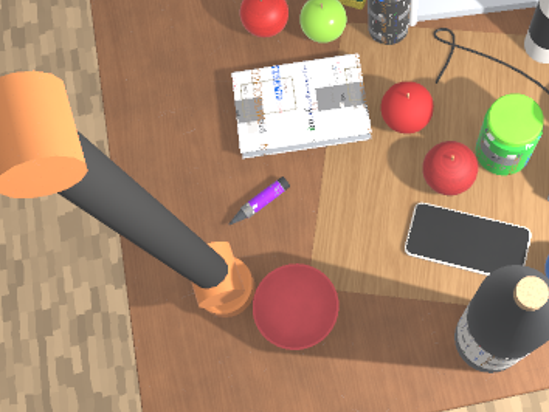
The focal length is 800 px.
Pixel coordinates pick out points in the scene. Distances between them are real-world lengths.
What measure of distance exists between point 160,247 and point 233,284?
8.77 inches

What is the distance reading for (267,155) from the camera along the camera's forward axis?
114.7 cm

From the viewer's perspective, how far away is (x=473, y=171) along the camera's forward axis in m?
1.046

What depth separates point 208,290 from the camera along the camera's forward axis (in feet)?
3.205

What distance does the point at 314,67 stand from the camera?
1154 mm

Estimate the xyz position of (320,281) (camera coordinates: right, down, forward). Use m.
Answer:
(0.061, 0.100, 1.069)

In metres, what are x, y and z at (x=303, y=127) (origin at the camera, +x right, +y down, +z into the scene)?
(0.041, -0.111, 1.128)

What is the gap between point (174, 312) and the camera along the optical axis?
109.6 cm

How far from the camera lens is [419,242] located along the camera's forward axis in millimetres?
1074

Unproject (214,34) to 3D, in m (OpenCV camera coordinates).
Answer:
(-0.091, -0.261, 1.217)

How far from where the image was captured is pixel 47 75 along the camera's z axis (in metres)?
0.544

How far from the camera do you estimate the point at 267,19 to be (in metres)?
1.149

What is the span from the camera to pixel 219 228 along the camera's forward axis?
3.687ft
